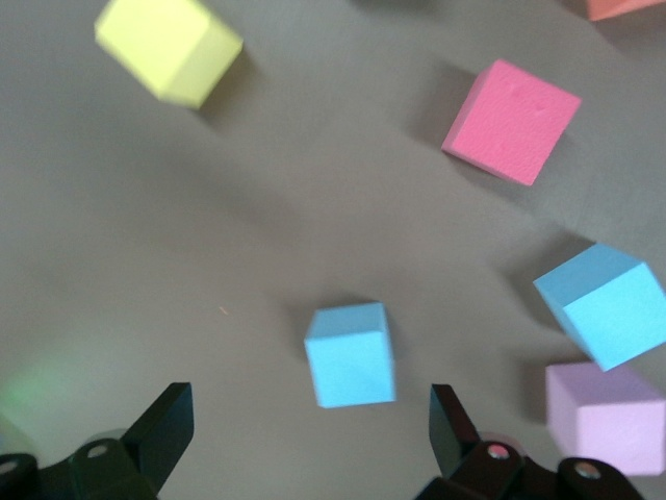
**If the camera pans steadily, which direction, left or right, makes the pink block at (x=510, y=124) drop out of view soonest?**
Left

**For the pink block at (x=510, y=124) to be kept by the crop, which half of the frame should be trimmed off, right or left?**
Left

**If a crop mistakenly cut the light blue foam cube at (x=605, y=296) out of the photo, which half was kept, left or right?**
Left

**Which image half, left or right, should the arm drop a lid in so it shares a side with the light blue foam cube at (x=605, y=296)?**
Right

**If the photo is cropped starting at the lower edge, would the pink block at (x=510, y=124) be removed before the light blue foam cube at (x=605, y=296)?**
No

